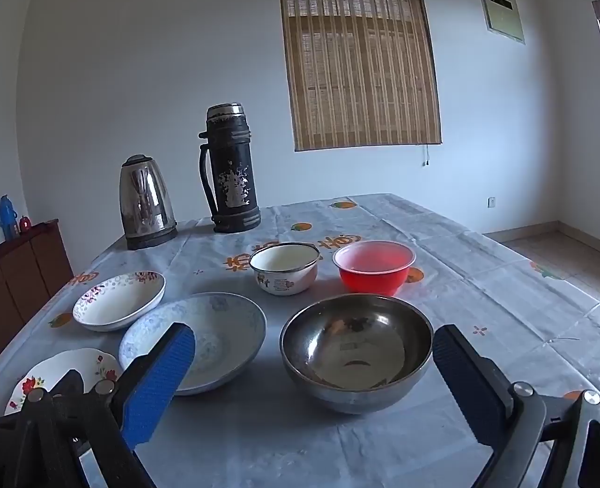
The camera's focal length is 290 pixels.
Q1. So which is further, pixel (379, 119) or pixel (511, 244)?
A1. pixel (511, 244)

Q2. Which is closest to the camera between pixel (370, 17) and pixel (294, 261)?
A2. pixel (294, 261)

Q3. What's the z-distance of pixel (377, 134) from the camera (meters)?
A3. 1.99 m

Q4. Give me the range from the camera to pixel (339, 77). Give it in meters.
A4. 1.83 m

Q5. Give the depth of pixel (431, 33) relative to the camera. Give it in meters.
A5. 1.71 m

